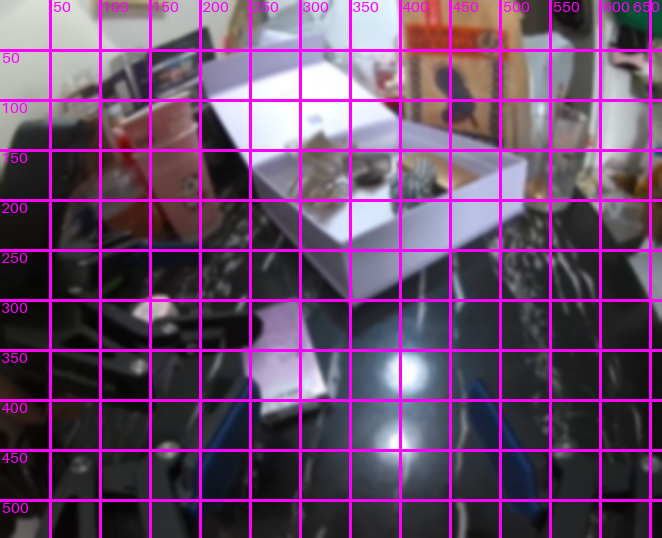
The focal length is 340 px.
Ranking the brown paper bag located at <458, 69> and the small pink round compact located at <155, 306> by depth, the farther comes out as the brown paper bag.
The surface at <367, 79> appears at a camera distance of 57.0 cm.
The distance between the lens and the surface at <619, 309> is 19.4 cm.
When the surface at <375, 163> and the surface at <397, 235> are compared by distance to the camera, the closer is the surface at <397, 235>.
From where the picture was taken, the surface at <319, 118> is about 43.7 cm away.
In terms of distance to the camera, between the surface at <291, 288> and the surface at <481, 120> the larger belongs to the surface at <481, 120>.
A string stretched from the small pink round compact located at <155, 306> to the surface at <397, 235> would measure 22.6 cm.
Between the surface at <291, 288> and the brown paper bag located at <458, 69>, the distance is 33.3 cm.
